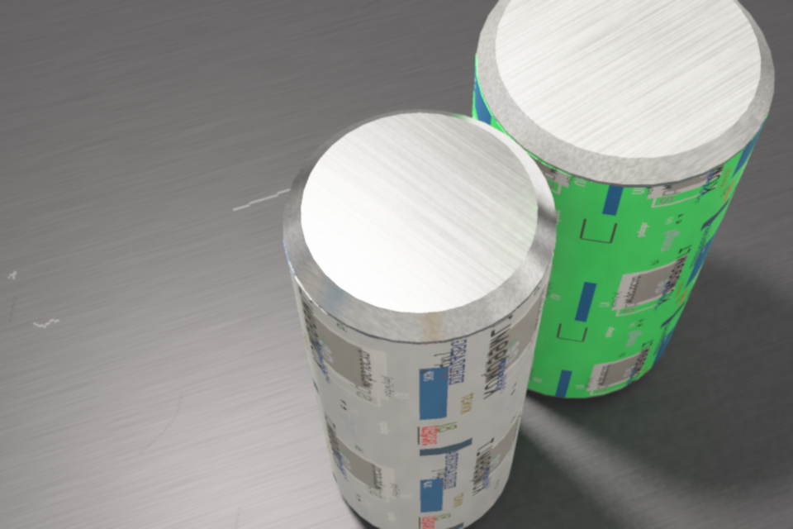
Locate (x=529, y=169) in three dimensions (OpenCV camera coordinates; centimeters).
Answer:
(2.6, -1.8, 21.8)

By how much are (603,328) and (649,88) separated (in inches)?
2.94

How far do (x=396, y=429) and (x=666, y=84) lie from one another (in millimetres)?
95

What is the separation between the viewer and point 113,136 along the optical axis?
0.389 meters

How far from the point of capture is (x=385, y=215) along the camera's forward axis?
212mm

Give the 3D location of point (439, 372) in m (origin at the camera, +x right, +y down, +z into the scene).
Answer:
(0.008, 0.021, 0.215)

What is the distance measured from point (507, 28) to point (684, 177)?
0.171 feet

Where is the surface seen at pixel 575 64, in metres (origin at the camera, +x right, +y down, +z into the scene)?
(0.039, -0.044, 0.244)

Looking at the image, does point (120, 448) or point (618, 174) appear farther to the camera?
point (120, 448)

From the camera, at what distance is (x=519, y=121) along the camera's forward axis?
0.784ft

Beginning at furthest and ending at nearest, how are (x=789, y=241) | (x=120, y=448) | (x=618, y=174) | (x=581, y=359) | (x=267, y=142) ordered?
(x=267, y=142)
(x=789, y=241)
(x=120, y=448)
(x=581, y=359)
(x=618, y=174)

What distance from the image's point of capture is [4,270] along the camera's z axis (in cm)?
36.3

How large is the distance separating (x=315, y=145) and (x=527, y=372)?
0.521 feet

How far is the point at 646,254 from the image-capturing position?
260mm

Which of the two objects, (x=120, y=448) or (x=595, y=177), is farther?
(x=120, y=448)

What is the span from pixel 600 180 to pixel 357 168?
0.053 m

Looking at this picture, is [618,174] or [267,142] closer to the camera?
[618,174]

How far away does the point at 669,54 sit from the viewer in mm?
245

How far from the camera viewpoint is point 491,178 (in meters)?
0.216

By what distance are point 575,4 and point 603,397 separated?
13.1 centimetres

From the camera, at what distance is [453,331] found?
0.666ft

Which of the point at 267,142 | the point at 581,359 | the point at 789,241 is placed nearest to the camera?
the point at 581,359

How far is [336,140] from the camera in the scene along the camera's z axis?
22.2 cm
